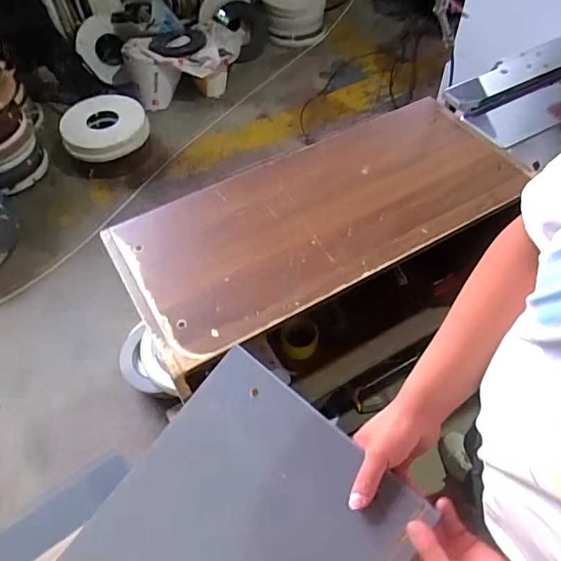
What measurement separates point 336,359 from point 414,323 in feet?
0.741

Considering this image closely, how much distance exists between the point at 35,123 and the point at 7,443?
1.494 metres

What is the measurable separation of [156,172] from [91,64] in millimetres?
697

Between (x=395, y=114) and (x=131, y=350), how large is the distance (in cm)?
110.6

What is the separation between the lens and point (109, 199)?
242.5cm

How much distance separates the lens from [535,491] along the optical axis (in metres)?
0.348

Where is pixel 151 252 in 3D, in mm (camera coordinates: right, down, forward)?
(-234, -51, 883)

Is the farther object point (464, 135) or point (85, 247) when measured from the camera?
point (85, 247)

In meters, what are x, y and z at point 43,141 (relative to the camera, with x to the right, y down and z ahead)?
(-1.139, -0.668, 2.344)

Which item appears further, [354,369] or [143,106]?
[143,106]

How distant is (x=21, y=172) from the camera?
7.294 feet

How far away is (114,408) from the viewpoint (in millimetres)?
1656

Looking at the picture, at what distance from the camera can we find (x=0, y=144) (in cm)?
214.8

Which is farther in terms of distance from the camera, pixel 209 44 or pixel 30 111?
pixel 209 44

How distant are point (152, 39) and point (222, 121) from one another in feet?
1.745

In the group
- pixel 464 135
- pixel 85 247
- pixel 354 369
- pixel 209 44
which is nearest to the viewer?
pixel 464 135

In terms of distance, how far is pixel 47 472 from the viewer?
1.510 m

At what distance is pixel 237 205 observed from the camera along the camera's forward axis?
3.043 ft

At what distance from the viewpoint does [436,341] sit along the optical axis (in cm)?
57.2

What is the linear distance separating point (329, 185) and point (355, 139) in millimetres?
153

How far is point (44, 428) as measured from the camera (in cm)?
156.5

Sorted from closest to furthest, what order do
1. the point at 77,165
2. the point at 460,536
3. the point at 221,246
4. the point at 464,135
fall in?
the point at 460,536 < the point at 221,246 < the point at 464,135 < the point at 77,165

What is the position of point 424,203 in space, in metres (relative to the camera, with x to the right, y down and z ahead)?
(0.278, -0.150, 0.943)
